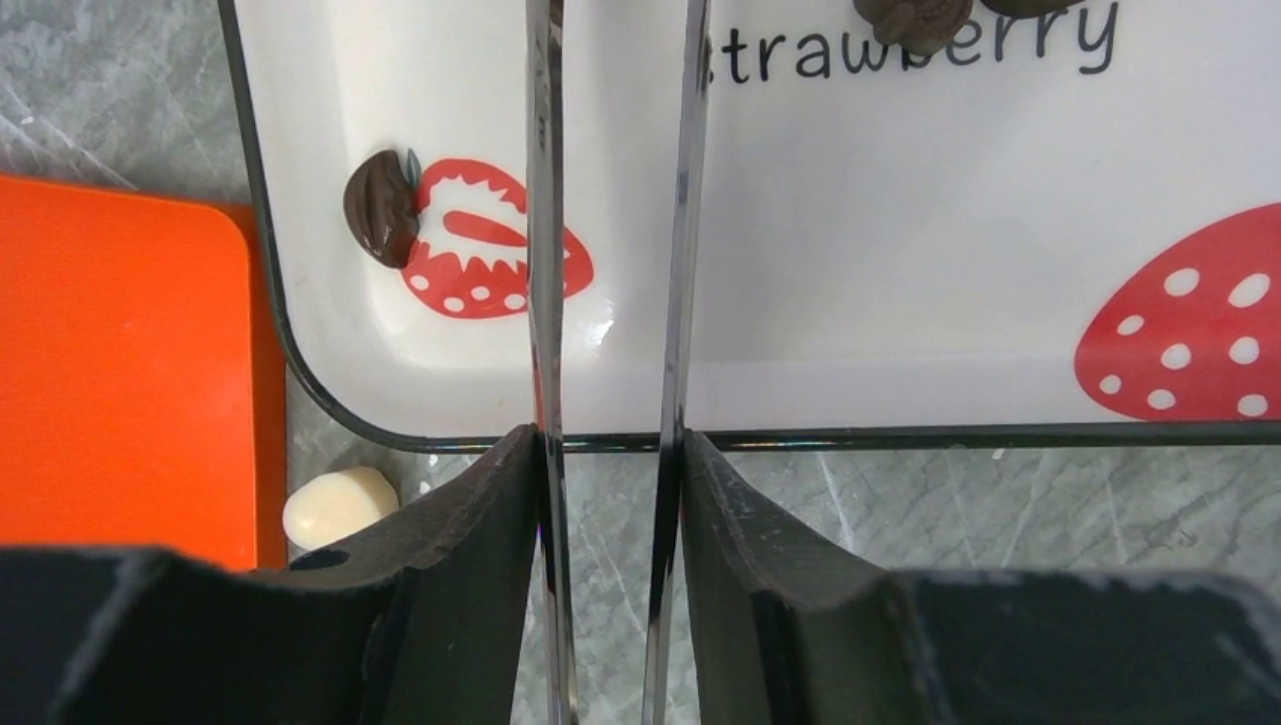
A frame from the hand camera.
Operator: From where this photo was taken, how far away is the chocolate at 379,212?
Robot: Approximately 0.185 metres.
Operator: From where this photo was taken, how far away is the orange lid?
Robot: Approximately 0.218 metres.
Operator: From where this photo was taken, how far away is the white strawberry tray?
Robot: Approximately 0.178 metres.
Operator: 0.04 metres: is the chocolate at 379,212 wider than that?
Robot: Nope
